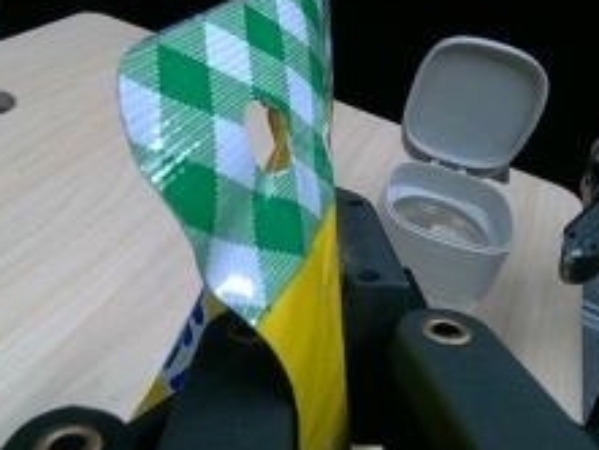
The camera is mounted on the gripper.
camera to point (79, 218) distance pls
(Unit: centimeters) A rough figure will do.
41 centimetres
If I'm looking through this camera, how far away is point (570, 437), in centimeters? A rough figure will do.
6 centimetres
Which would the camera see as farther away: point (548, 323) or point (532, 218)?
Point (532, 218)
Which one is deeper in the image, point (538, 210) or point (55, 277)?
Point (538, 210)
Distance of point (50, 104) from camera < 25 centimetres?
No
